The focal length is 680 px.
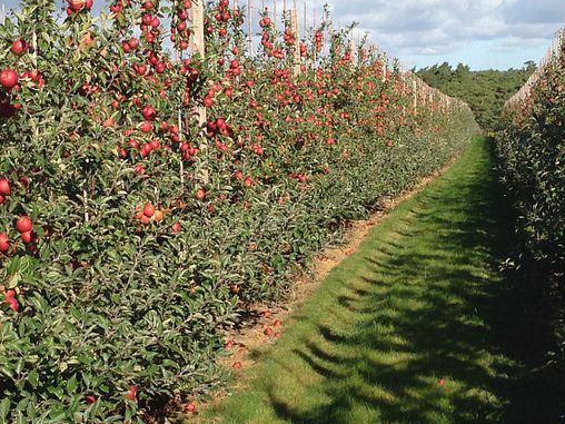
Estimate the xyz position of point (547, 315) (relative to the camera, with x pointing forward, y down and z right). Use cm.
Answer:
(686, 106, 271)

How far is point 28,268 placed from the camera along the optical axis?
133 inches

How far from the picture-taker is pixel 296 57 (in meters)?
10.9

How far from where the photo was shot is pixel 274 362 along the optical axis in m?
6.28

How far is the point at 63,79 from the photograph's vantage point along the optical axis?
154 inches

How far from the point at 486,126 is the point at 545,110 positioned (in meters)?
59.1

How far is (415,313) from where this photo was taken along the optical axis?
7546 millimetres

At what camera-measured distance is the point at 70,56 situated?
3.97 meters

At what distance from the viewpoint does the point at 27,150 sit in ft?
11.5

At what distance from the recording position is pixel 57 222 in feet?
12.3

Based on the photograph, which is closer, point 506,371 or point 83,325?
point 83,325

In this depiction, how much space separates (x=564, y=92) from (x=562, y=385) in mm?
5242

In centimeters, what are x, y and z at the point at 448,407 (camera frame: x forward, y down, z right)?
(522, 151, 129)

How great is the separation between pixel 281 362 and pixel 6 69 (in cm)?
385

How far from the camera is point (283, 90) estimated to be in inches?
366

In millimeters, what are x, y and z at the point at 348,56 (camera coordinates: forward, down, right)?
(13064, -3015, 1283)

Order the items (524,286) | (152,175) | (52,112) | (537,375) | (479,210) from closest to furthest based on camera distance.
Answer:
(52,112) → (152,175) → (537,375) → (524,286) → (479,210)

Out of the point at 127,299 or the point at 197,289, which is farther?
the point at 197,289

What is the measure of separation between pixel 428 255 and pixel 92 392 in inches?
296

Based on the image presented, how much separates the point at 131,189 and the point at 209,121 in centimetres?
193

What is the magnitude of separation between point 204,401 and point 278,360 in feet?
3.57

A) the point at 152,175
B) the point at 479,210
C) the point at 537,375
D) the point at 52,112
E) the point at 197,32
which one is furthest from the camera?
the point at 479,210

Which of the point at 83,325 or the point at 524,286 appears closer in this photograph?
the point at 83,325
